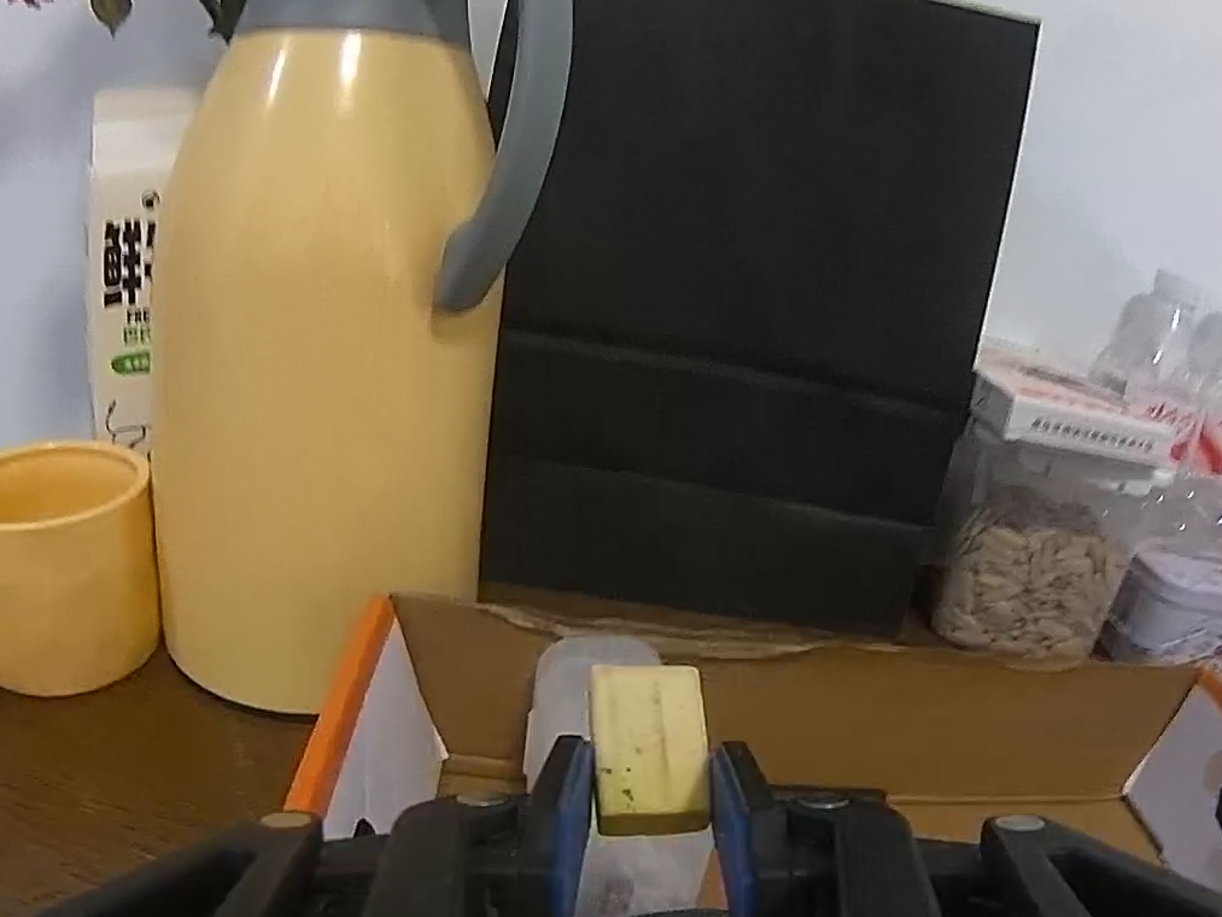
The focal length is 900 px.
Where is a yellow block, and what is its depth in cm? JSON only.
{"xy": [649, 720], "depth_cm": 14.9}
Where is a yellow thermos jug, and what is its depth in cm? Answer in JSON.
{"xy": [341, 218], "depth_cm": 26.4}
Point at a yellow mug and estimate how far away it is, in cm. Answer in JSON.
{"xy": [46, 556], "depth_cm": 28.0}
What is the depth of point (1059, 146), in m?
0.479
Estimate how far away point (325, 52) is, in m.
0.253
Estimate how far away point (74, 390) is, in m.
0.544
